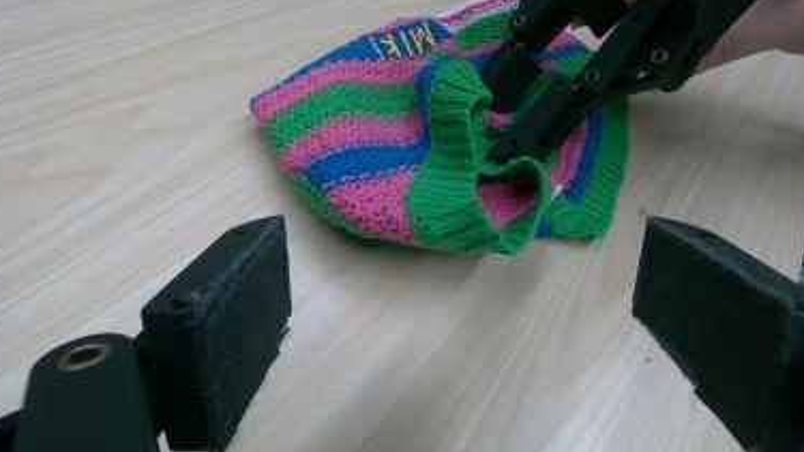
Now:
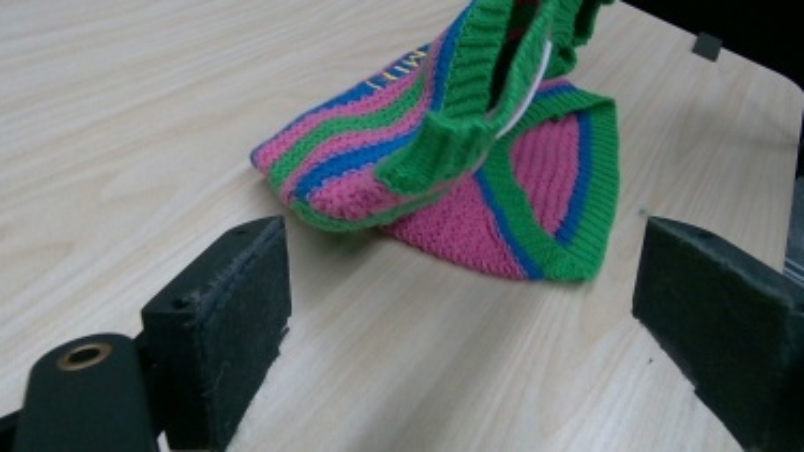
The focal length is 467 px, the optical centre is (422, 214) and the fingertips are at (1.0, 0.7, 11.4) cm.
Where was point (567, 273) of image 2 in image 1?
[577, 230]
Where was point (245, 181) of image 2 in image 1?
[244, 124]
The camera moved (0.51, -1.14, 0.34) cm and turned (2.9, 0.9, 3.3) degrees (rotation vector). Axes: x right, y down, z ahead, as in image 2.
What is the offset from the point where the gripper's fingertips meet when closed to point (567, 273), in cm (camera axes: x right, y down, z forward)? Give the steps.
In image 1: (577, 230)
Lens distortion: small
With the camera's turn undone = (577, 230) rotated by (-2.9, -0.9, -3.3) degrees = (571, 245)
Disparity in y = 245 − 273 = -28 px
Pixels from centre = 245 − 214 = 31 px
Depth = (focal length × move down − pixels from centre × move ahead) / disparity = (467 × (-1.14) − 31 × 0.34) / (-28) = (-532.38 − 10.54) / (-28) = -542.92 / (-28) = 19.4 cm
Right of the camera = (x − centre x) × depth / focal length = (567 − 422) × 19.4 / 467 = 6.0 cm
Down from the camera = (y − centre y) × depth / focal length = (273 − 214) × 19.4 / 467 = 2.5 cm
From the fingertips = (right, down, depth) − fingertips = (6.0, 2.5, 19.4) − (1.0, 0.7, 11.4) = (5.0, 1.8, 8.0) cm
Would the fingertips close on that exact spot? no
